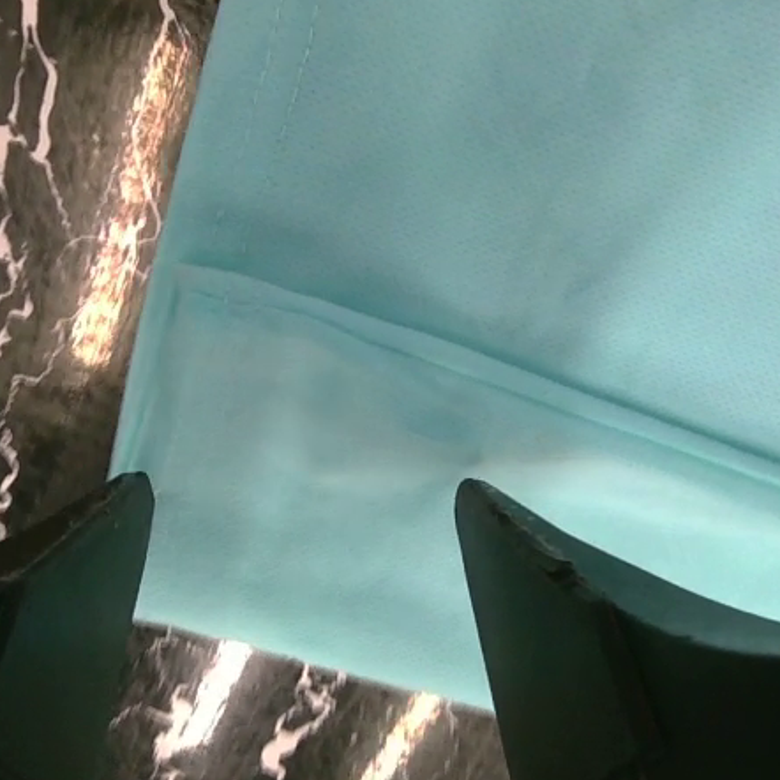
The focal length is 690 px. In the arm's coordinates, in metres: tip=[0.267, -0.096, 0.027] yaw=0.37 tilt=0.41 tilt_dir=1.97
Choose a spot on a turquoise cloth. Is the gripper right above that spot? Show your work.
Turquoise cloth: at (526, 233)
Where the gripper would land: (304, 461)
Gap right in the picture ~ 0.044 m
Gap up in the picture ~ 0.054 m
Picture right, in the arm's axes = (cos(yaw), sin(yaw)) = (cos(0.37), sin(0.37)) = (0.932, 0.362)
Picture up, in the arm's axes = (-sin(yaw), cos(yaw)) = (-0.362, 0.932)
Move = gap right * picture right + gap up * picture up = 0.044 * (0.932, 0.362) + 0.054 * (-0.362, 0.932) = (0.021, 0.066) m
Goal = tip + move = (0.267, -0.096) + (0.021, 0.066) = (0.288, -0.030) m
Distance to move = sqrt(0.021**2 + 0.066**2) = 0.069 m
Lined up (within 0.02 m)? 0.069 >= 0.02, so no
